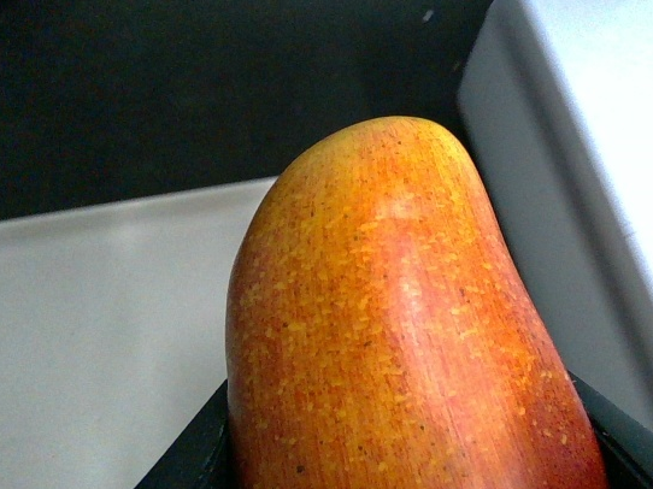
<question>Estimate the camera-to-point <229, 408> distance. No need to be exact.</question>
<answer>approximately 3 inches</answer>
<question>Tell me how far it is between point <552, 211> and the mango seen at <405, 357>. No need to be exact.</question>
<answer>approximately 5 inches</answer>
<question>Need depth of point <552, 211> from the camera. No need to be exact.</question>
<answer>approximately 7 inches</answer>
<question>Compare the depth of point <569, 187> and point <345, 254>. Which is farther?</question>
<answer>point <569, 187></answer>
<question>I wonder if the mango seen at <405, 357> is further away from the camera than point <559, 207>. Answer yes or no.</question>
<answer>no</answer>
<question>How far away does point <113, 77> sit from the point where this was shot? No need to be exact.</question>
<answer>approximately 11 inches</answer>
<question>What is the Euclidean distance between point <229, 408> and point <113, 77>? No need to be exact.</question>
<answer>approximately 10 inches</answer>
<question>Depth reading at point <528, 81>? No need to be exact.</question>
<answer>approximately 7 inches</answer>
